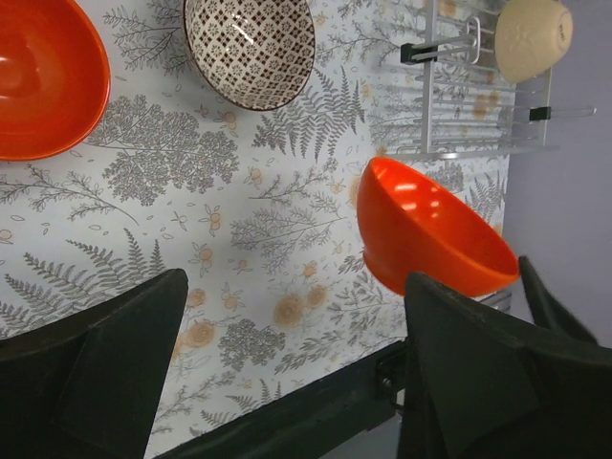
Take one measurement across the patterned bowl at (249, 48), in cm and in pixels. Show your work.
True size ≈ 10.4 cm
Edge pixels: (191, 55), (314, 55)
Size in pixels = 314 − 191 = 123 px
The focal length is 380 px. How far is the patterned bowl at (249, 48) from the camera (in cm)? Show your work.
Depth = focal length × true size ÷ size in pixels = 380 × 10.4 ÷ 123 = 32.1 cm
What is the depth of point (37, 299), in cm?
28.8
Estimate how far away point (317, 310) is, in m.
0.46
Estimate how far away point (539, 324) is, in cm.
20.4
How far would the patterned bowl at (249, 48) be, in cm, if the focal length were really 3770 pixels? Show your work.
Depth = focal length × true size ÷ size in pixels = 3770 × 10.4 ÷ 123 = 318.8 cm
